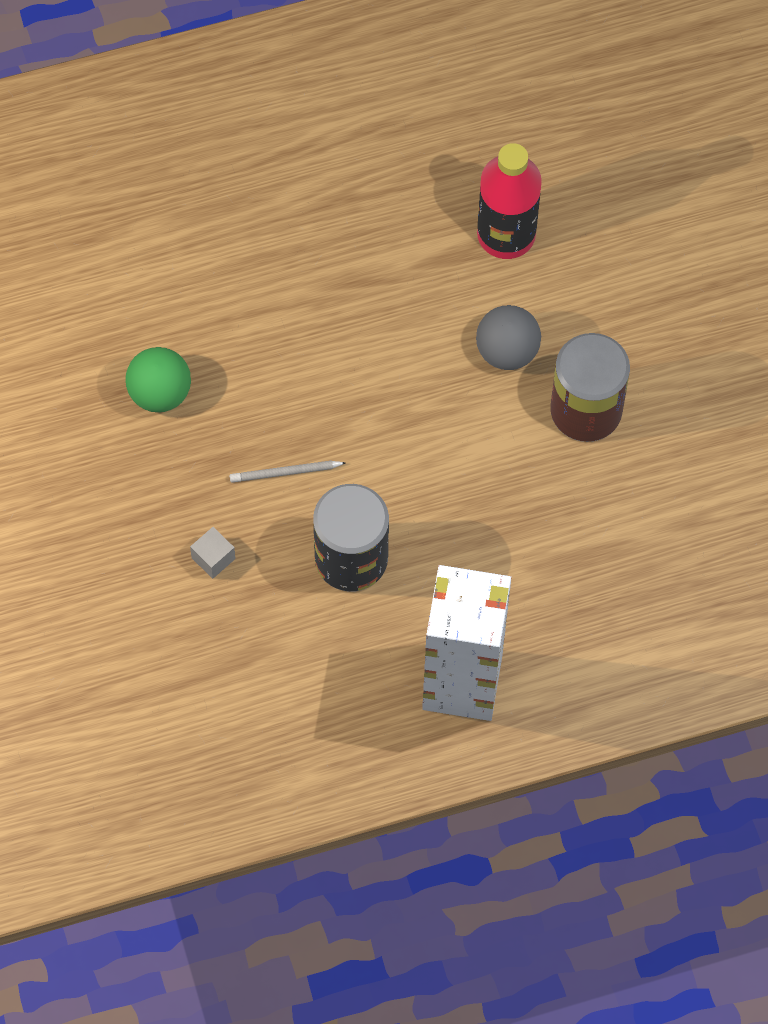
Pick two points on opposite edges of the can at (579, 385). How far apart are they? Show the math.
Physical size ≈ 7.3 cm
Edges: (553, 381), (625, 393)
Size in the image = √((625 − 553)² + (393 − 381)²) = 73 px
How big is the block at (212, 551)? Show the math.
Physical size ≈ 3.8 cm
Edges: (199, 538), (226, 565)
Size in the image = √((226 − 199)² + (565 − 538)²) = 38 px
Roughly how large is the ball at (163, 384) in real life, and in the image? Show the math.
Physical size ≈ 6.6 cm
Edges: (135, 356), (181, 402)
Size in the image = √((181 − 135)² + (402 − 356)²) = 65 px
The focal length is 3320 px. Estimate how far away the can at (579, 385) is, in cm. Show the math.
Depth = focal length × physical size / size in the image = 3320 × 7.3 / 73 = 332.0 cm
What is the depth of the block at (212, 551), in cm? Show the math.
Depth = focal length × physical size / size in the image = 3320 × 3.8 / 38 = 332.0 cm
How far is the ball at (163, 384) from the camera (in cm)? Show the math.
Depth = focal length × physical size / size in the image = 3320 × 6.6 / 65 = 337.1 cm
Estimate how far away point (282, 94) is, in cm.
354.4
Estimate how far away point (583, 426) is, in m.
3.351
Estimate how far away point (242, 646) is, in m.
3.302
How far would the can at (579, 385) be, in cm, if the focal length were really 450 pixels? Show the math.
Depth = focal length × physical size / size in the image = 450 × 7.3 / 73 = 45.0 cm
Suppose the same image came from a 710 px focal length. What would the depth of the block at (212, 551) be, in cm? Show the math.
Depth = focal length × physical size / size in the image = 710 × 3.8 / 38 = 71.0 cm
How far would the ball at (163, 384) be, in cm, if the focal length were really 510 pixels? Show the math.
Depth = focal length × physical size / size in the image = 510 × 6.6 / 65 = 51.8 cm
